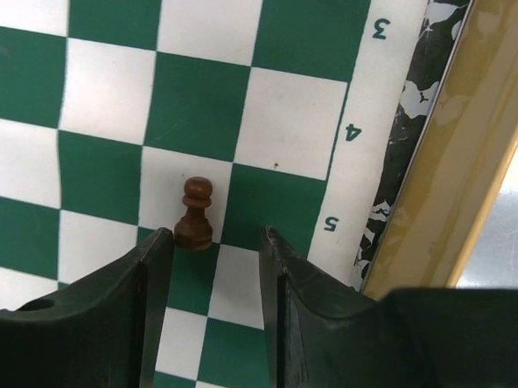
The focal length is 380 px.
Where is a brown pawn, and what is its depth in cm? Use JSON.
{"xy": [192, 231], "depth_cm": 15.2}
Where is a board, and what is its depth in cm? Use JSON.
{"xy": [64, 93], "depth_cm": 15.4}
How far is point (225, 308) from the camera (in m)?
0.170
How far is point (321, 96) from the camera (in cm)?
14.0
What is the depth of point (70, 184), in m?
0.165
